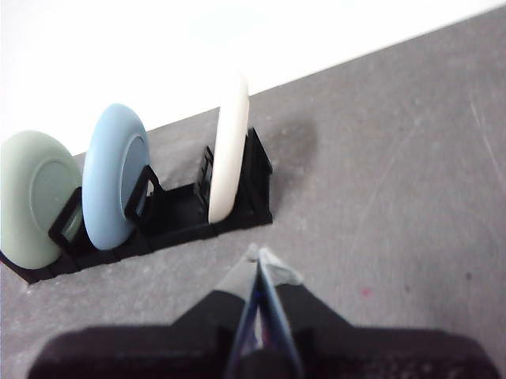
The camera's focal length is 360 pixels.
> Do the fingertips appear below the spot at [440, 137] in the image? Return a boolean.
True
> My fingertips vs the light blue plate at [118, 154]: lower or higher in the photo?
Lower
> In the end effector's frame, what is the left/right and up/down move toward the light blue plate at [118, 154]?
Left: 16.5cm, down: 4.3cm
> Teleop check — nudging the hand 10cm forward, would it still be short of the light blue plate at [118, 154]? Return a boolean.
True
